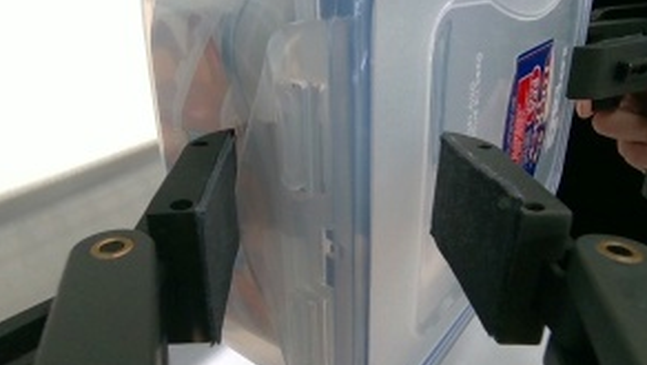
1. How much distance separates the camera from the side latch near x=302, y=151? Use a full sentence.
The range from the camera to the side latch near x=302, y=151 is 107 millimetres.
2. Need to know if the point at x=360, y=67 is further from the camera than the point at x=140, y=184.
no
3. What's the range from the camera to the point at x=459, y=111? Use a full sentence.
From the lens, the point at x=459, y=111 is about 164 millimetres away.
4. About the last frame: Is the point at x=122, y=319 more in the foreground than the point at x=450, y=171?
yes
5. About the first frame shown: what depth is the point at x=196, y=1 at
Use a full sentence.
Measured from the camera, the point at x=196, y=1 is 129 millimetres away.
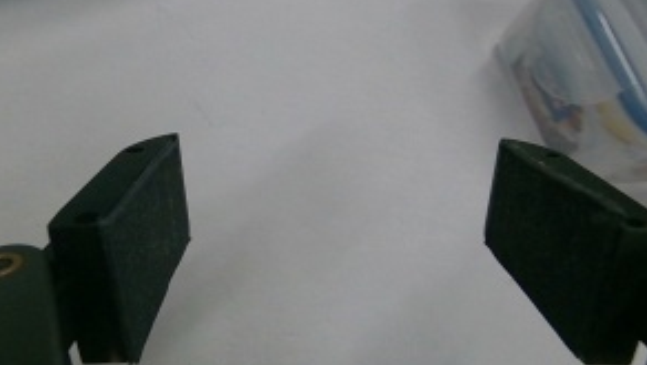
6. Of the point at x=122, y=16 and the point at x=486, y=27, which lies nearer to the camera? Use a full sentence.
Between the point at x=122, y=16 and the point at x=486, y=27, the one closer to the camera is the point at x=122, y=16.
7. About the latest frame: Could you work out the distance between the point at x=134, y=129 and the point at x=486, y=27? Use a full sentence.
A straight line from the point at x=134, y=129 to the point at x=486, y=27 would be 171 millimetres long.
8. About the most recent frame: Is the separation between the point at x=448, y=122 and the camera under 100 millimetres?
no
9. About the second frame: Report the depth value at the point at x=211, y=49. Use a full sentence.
The point at x=211, y=49 has a depth from the camera of 175 millimetres.
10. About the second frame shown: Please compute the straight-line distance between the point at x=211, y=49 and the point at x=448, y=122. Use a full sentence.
In the real scene, the point at x=211, y=49 and the point at x=448, y=122 are separated by 98 millimetres, point to point.
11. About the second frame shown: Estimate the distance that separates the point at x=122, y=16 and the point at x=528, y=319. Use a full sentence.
Between the point at x=122, y=16 and the point at x=528, y=319, the distance is 177 millimetres.
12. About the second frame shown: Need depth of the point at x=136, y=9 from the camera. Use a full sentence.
The camera sees the point at x=136, y=9 at a depth of 172 millimetres.
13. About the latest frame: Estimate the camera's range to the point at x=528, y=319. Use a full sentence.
Along the camera's viewing axis, the point at x=528, y=319 is 167 millimetres out.
